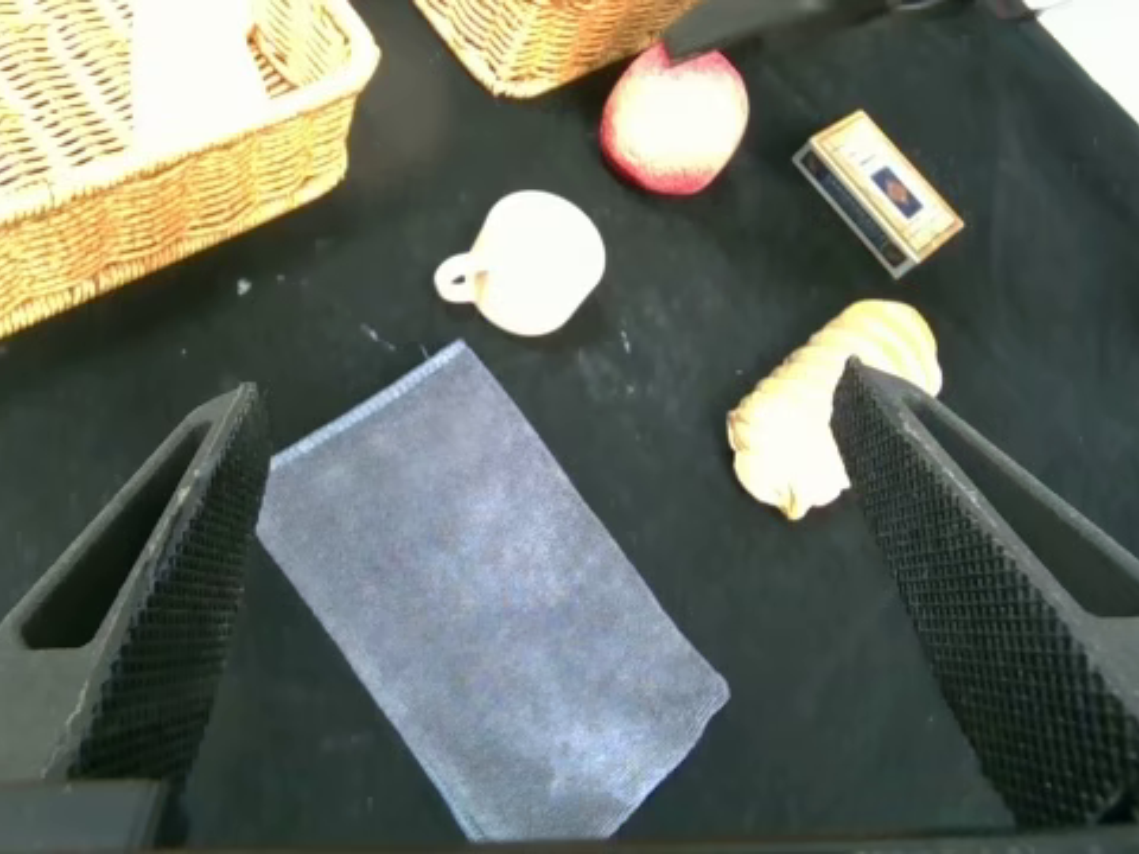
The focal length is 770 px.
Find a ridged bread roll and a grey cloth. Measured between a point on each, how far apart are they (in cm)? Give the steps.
Ridged bread roll: at (791, 470), depth ≈ 34.1 cm
Grey cloth: at (546, 691), depth ≈ 27.8 cm
Gap across the image ≈ 13.7 cm
Depth gap = 34.1 − 27.8 = 6.3 cm
Distance = √(gap across the image² + depth gap²) = √(13.7² + 6.3²) = 15.1 cm
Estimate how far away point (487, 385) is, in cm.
32.2
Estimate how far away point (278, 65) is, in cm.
33.8
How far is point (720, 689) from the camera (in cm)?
30.1
